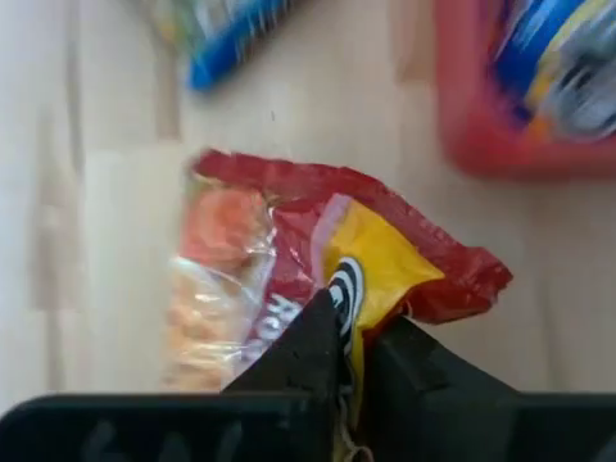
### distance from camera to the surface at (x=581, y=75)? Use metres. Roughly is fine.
0.10

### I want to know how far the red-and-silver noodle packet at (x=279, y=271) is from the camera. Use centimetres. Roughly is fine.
12

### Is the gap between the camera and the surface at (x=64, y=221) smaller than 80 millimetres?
no

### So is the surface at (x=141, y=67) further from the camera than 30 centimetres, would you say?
no

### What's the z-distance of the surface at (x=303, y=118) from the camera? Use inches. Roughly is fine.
6

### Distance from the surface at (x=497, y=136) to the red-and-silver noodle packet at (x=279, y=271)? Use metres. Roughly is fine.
0.07

